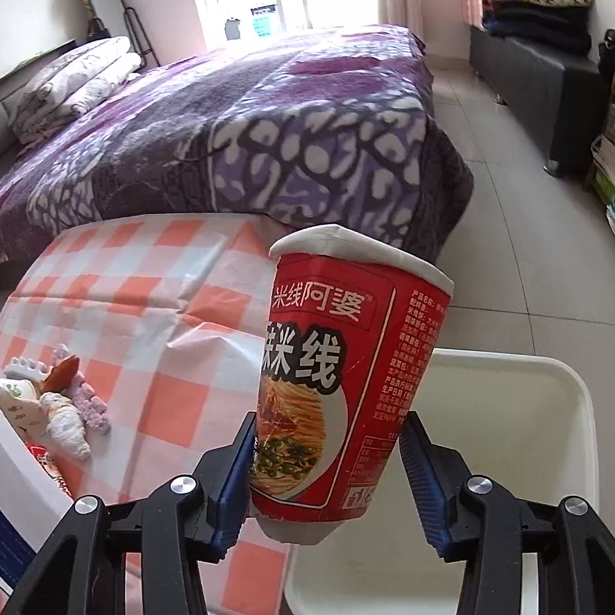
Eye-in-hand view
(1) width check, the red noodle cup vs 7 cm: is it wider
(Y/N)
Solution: N.
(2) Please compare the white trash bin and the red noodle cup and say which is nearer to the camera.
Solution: From the camera's viewpoint, the closer of the white trash bin and the red noodle cup is the red noodle cup.
